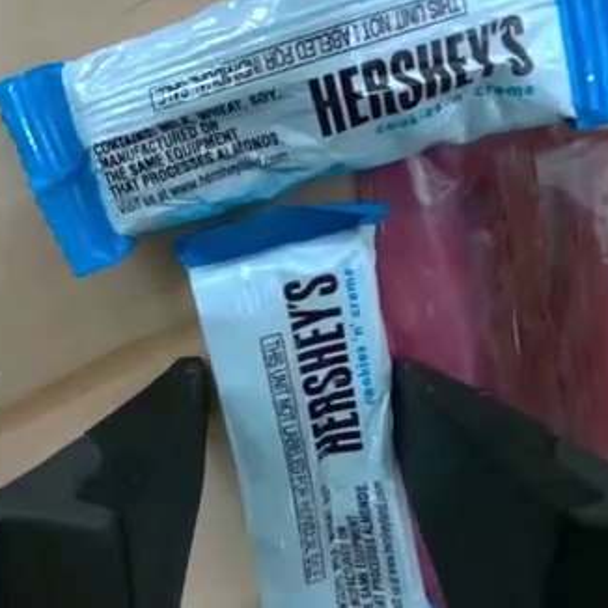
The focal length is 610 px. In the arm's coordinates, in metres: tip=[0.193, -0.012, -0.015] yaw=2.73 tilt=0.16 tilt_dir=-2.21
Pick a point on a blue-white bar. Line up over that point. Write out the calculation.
Blue-white bar: pixel (316, 411)
Where the gripper would land: (301, 383)
Offset right in the picture ≈ 0.001 m
Offset up in the picture ≈ 0.000 m
Picture right, in the arm's axes = (cos(yaw), sin(yaw)) = (cos(2.73), sin(2.73)) = (-0.916, 0.400)
Picture up, in the arm's axes = (-sin(yaw), cos(yaw)) = (-0.400, -0.916)
Move = offset right × picture right + offset up × picture up = 0.001 × (-0.916, 0.400) + 0.000 × (-0.400, -0.916) = (-0.001, 0.000) m
New position = tip + move = (0.193, -0.012) + (-0.001, 0.000) = (0.192, -0.012) m
Length of the move = √((-0.001)² + 0.000²) = 0.001 m
Lined up before moving (within 0.02 m)? 0.001 < 0.02, so yes
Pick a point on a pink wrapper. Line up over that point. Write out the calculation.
Pink wrapper: pixel (595, 291)
Where the gripper would land: (301, 383)
Offset right in the picture ≈ 0.050 m
Offset up in the picture ≈ 0.018 m
Picture right, in the arm's axes = (cos(yaw), sin(yaw)) = (cos(2.73), sin(2.73)) = (-0.916, 0.400)
Picture up, in the arm's axes = (-sin(yaw), cos(yaw)) = (-0.400, -0.916)
Move = offset right × picture right + offset up × picture up = 0.050 × (-0.916, 0.400) + 0.018 × (-0.400, -0.916) = (-0.053, 0.004) m
New position = tip + move = (0.193, -0.012) + (-0.053, 0.004) = (0.140, -0.008) m
Length of the move = √((-0.053)² + 0.004²) = 0.053 m
Lined up before moving (within 0.02 m)? 0.053 ≥ 0.02, so no
